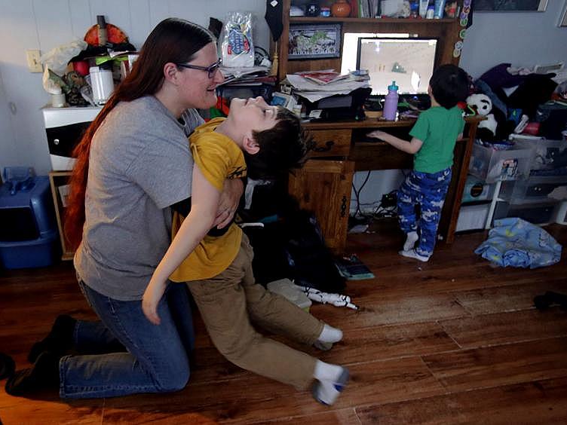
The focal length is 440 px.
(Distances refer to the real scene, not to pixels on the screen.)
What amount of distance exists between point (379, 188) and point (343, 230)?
0.83 metres

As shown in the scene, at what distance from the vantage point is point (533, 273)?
8.33 ft

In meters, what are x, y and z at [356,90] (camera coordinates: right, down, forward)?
(0.41, -0.69, 2.50)

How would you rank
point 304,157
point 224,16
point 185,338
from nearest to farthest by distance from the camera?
point 304,157 < point 185,338 < point 224,16

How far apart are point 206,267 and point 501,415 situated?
1188mm

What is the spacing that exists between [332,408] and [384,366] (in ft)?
1.05

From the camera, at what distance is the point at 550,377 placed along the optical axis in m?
1.79

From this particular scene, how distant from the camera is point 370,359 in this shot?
1832 millimetres

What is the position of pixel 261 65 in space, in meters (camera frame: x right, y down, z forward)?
(-0.13, -0.85, 2.56)

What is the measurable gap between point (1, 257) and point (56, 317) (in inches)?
25.7

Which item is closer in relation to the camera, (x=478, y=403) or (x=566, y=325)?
(x=478, y=403)

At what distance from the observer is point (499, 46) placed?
3.07m

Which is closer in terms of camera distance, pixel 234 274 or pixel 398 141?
pixel 234 274

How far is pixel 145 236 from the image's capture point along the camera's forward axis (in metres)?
1.29

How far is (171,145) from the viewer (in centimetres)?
112

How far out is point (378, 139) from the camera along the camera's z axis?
8.39 ft

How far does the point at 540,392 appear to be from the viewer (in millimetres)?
1712

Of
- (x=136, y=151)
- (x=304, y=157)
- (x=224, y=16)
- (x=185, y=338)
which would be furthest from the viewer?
(x=224, y=16)

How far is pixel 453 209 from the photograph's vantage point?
9.18ft

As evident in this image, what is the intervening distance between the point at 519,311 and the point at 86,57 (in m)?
2.54

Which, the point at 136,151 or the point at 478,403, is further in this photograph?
the point at 478,403

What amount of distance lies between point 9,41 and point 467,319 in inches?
110

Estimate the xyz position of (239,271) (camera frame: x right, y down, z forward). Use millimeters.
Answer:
(-152, 203, 1514)
